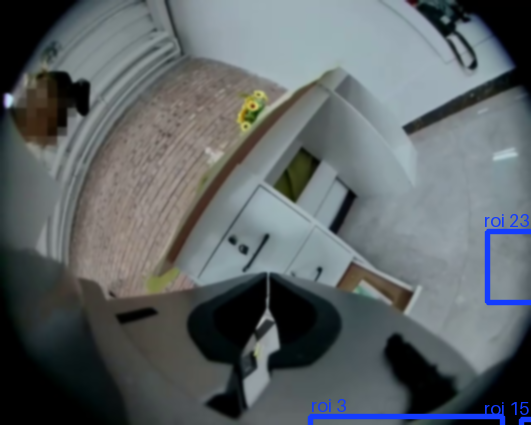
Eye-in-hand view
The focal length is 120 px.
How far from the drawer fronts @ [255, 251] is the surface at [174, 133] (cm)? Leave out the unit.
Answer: 113.8
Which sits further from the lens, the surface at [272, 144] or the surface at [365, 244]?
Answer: surface at [365, 244]
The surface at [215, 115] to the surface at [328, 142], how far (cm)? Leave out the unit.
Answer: 89.3
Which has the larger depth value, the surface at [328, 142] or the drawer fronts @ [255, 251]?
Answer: surface at [328, 142]
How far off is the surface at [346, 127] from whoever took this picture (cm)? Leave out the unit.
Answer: 47.4
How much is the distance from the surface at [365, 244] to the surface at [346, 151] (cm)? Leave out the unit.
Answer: 54.2
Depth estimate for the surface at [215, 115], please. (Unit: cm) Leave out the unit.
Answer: 83.1
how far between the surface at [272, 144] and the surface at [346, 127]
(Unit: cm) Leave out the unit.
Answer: 44.1
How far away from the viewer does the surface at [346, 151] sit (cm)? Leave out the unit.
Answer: 60.2
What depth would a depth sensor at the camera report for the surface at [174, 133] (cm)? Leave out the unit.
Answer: 78.0
